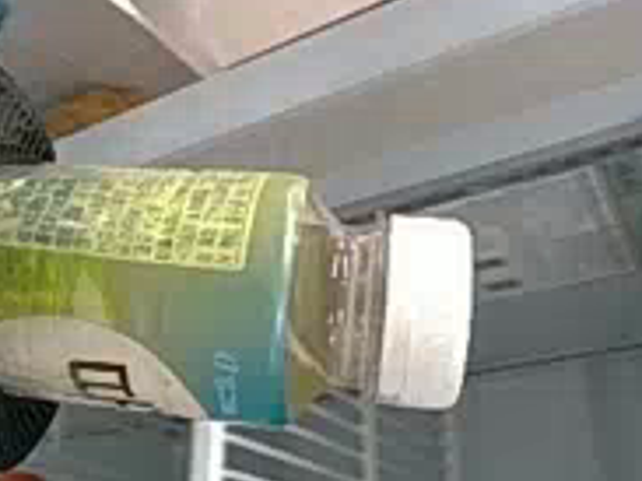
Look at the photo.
Depth estimate for the surface at [556, 416], please.
Options: 61 cm | 131 cm | 600 cm | 280 cm
61 cm
What distance is the surface at [510, 254] from the camera at?
Options: 45 cm | 296 cm | 84 cm | 158 cm
45 cm
Does the camera see the surface at [450, 78] from a shorter distance than the surface at [524, 251]?
Options: Yes | No
Yes
What distance is the surface at [177, 163] from the camera at?
Options: 153 cm | 75 cm | 313 cm | 37 cm
37 cm
